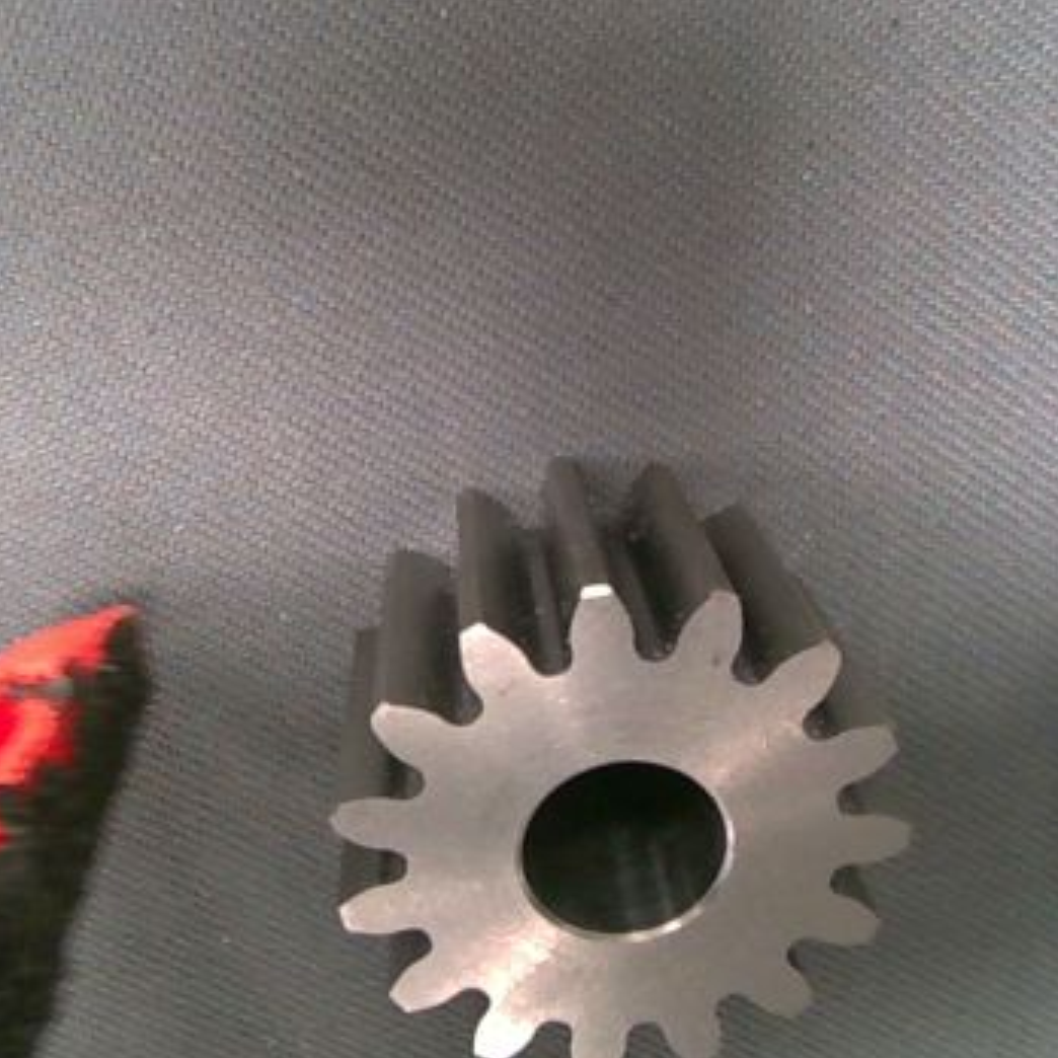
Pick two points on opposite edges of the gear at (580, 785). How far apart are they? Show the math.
Physical size ≈ 4.0 cm
Edge pixels: (348, 926), (827, 636)
Apparent size = √((827 - 348)² + (926 - 636)²) = 560 px
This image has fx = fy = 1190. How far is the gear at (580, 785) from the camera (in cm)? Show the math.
Distance from the camera = focal length · physical size / apparent size = 1190 · 4.0 / 560 = 8.5 cm
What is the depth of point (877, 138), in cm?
9.7
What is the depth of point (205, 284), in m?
0.095
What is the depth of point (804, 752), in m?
0.082
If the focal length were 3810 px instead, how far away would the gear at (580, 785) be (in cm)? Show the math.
Distance from the camera = focal length · physical size / apparent size = 3810 · 4.0 / 560 = 27.2 cm
